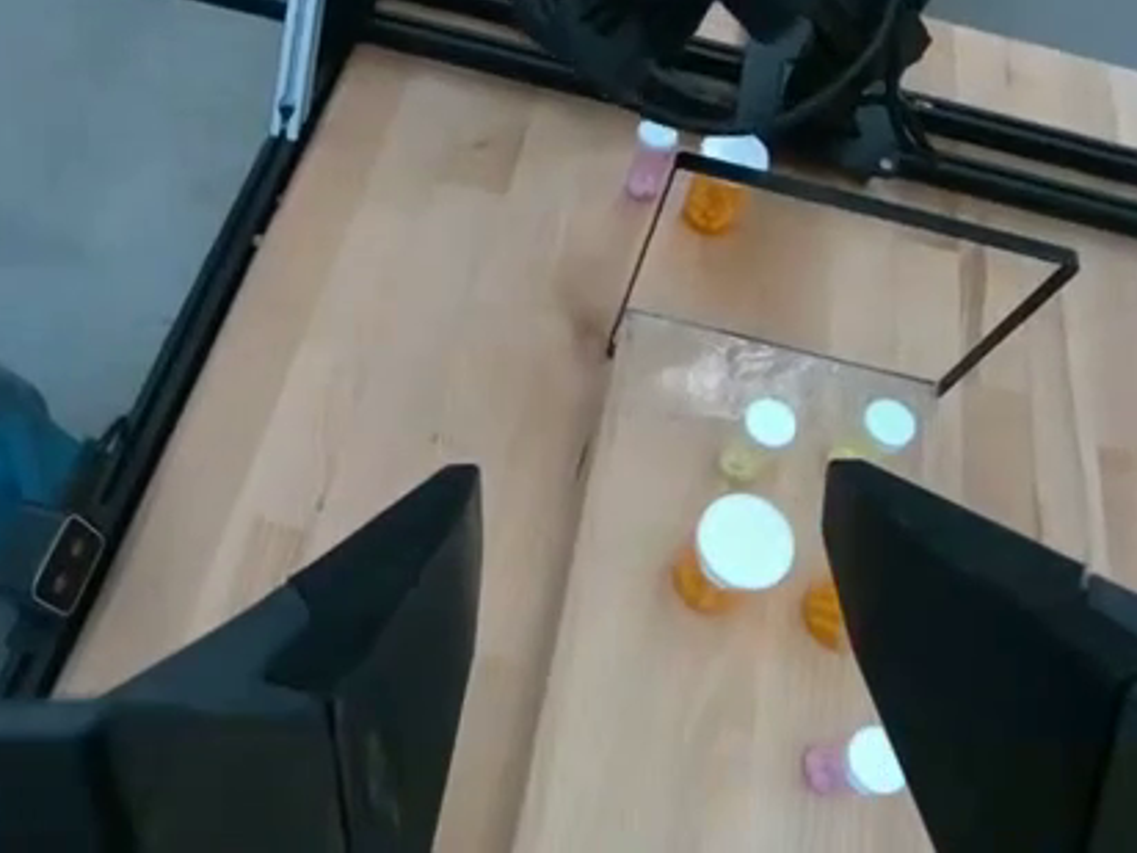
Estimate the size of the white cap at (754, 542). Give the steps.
Real size: about 4.5 cm
Edges: (696, 542), (793, 542)
Apparent size = 793 - 696 = 97 px
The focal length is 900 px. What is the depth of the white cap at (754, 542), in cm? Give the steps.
Distance = focal length * real size / apparent size = 900 * 4.5 / 97 = 41.8 cm
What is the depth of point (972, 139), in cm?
69.8
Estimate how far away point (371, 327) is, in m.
0.565
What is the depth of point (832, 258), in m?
0.638
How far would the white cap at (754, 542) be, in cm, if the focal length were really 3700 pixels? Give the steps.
Distance = focal length * real size / apparent size = 3700 * 4.5 / 97 = 171.6 cm
